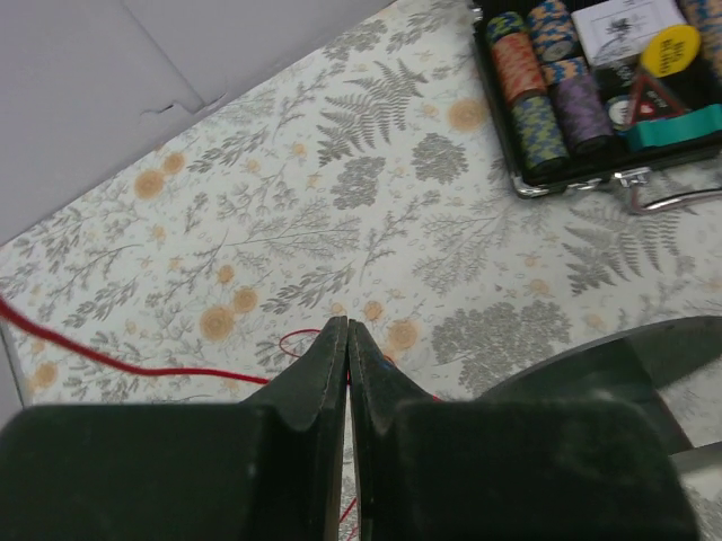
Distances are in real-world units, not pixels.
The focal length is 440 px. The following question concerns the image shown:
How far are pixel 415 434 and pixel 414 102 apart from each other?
51.7 cm

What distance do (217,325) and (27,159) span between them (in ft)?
0.930

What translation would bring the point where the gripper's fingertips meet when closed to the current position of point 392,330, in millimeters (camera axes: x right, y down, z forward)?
(42, 39, 303)

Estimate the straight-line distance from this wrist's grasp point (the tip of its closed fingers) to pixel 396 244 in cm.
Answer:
32.8

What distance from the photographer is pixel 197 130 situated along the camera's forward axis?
1.801 ft

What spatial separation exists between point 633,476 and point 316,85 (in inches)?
22.02

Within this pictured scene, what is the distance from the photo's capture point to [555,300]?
428 millimetres

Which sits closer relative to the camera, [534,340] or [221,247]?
[534,340]

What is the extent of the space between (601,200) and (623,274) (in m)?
0.077

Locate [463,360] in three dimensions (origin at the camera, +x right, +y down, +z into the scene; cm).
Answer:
(10.8, 8.4, 43.2)

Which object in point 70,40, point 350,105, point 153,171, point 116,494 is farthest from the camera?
point 153,171

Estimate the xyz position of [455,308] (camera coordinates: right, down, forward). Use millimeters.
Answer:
(103, 34, 444)

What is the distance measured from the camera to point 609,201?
43.7 cm

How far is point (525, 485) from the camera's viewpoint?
0.030 metres

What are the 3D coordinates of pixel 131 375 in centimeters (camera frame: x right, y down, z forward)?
(-24.9, 11.5, 49.7)

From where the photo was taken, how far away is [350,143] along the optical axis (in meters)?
0.506

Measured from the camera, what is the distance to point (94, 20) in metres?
0.407

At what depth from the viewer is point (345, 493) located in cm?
10.1

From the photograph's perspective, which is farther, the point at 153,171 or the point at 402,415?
the point at 153,171

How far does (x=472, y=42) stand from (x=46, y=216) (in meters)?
0.572

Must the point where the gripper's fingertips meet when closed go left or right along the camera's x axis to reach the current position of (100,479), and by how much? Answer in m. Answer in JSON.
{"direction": "left", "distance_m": 0.016}

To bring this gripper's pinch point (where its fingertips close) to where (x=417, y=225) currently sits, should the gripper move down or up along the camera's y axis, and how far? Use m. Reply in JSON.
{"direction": "up", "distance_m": 0.070}

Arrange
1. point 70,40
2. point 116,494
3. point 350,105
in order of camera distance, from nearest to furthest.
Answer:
point 116,494 < point 70,40 < point 350,105

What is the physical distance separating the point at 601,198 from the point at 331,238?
0.279 m

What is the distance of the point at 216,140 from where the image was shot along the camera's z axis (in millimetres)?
541

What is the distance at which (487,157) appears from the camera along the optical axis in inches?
18.55
